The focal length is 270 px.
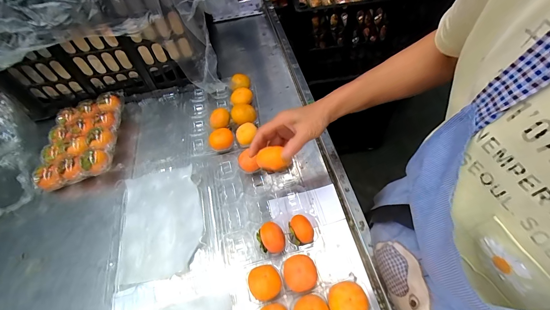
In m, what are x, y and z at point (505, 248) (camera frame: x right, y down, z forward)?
(0.169, 0.068, 0.197)

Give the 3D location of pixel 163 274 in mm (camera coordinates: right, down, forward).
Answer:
(-181, 194, 438)

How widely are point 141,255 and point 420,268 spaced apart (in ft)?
1.389

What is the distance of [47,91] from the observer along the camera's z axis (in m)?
0.629

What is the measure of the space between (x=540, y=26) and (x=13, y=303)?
72.4cm

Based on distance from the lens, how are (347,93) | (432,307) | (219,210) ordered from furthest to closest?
1. (219,210)
2. (347,93)
3. (432,307)

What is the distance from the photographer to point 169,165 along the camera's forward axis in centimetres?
55.5

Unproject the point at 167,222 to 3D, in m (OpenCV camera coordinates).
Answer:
(-0.196, 0.123, 0.493)

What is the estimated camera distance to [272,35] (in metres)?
0.788

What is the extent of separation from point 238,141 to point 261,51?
338 millimetres

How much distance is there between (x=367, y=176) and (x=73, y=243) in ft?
3.938

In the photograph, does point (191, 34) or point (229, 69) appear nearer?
point (191, 34)

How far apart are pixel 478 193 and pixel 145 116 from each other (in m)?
0.699

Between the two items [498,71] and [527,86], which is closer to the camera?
[527,86]

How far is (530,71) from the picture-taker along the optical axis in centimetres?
16.5

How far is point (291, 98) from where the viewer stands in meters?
0.642

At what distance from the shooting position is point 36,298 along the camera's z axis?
0.438 metres

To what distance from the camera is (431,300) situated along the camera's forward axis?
0.283m

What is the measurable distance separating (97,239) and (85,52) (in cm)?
38.3

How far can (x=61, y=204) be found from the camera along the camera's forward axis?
533mm

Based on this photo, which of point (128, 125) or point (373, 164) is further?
point (373, 164)

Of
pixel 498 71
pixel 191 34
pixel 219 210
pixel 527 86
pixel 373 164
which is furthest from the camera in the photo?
pixel 373 164

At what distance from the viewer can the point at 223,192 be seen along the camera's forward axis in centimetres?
51.1
